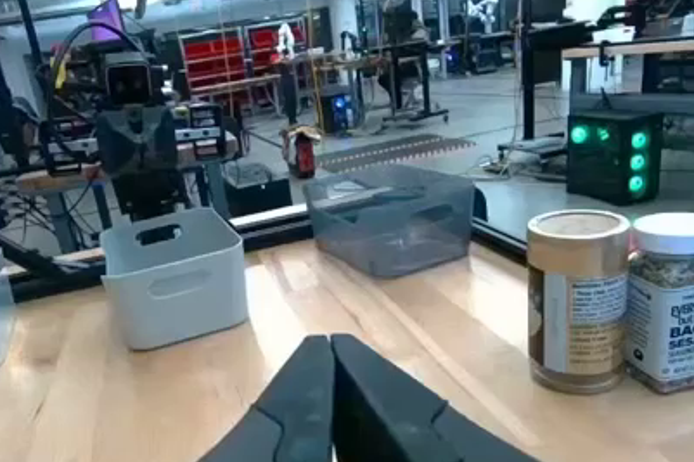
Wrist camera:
Input: To group a napkin with the white-capped jar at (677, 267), which side of the photo, right or left, should it be placed on?
Output: right
Input: Which side of the white-capped jar would you tap to send it away from the middle of the picture, right or left?
Output: left
